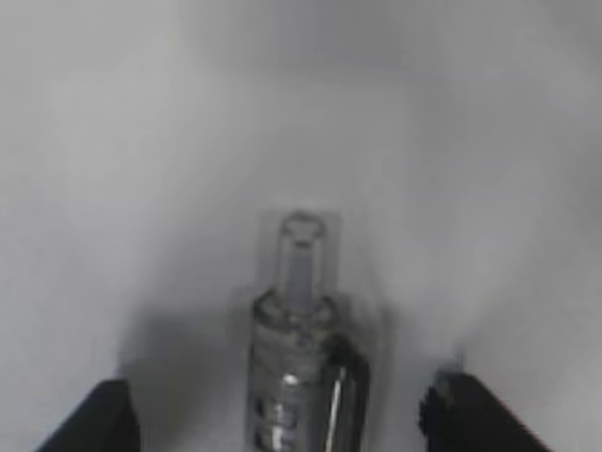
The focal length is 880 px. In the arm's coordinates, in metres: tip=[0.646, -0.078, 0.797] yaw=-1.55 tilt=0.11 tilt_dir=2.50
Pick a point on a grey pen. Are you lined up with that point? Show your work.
Grey pen: pixel (292, 442)
Going straight down, the gripper lands at: (277, 402)
Error right in the picture: about 0.002 m
Error up in the picture: about 0.001 m
Picture right, in the arm's axes = (cos(yaw), sin(yaw)) = (cos(-1.55), sin(-1.55)) = (0.021, -1.000)
Picture up, in the arm's axes = (-sin(yaw), cos(yaw)) = (1.000, 0.021)
Move = error right * picture right + error up * picture up = 0.002 * (0.021, -1.000) + 0.001 * (1.000, 0.021) = (0.001, -0.002) m
New position = tip + move = (0.646, -0.078) + (0.001, -0.002) = (0.647, -0.080) m
Distance to move = sqrt(0.001^2 + (-0.002)^2) = 0.002 m
Lined up (within 0.02 m)? 0.002 < 0.02, so yes
